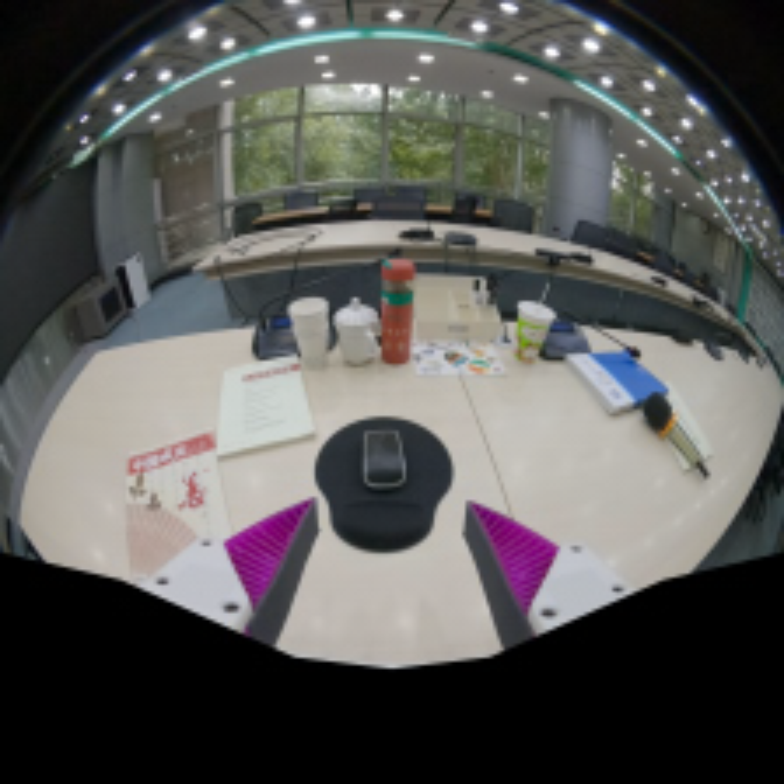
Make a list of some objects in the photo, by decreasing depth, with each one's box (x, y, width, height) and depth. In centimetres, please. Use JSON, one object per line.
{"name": "beige box", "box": [413, 273, 87, 70], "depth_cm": 76.8}
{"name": "sticker sheet", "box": [413, 343, 91, 35], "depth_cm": 69.6}
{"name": "white paper cup", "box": [294, 329, 35, 42], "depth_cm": 62.5}
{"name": "white paper cup", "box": [514, 301, 42, 63], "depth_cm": 60.6}
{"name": "blue book", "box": [567, 350, 101, 63], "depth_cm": 60.3}
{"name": "white lidded mug", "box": [332, 298, 50, 66], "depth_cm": 59.9}
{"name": "white lidded mug", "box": [287, 298, 42, 73], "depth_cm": 57.1}
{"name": "white paper cup", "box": [287, 298, 42, 34], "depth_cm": 56.9}
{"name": "white paper booklet", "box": [217, 357, 98, 98], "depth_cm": 55.5}
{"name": "red bottle", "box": [382, 259, 34, 105], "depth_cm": 54.9}
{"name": "sticker sheet", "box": [126, 434, 105, 147], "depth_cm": 38.5}
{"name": "black mouse pad", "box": [315, 416, 137, 137], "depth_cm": 38.3}

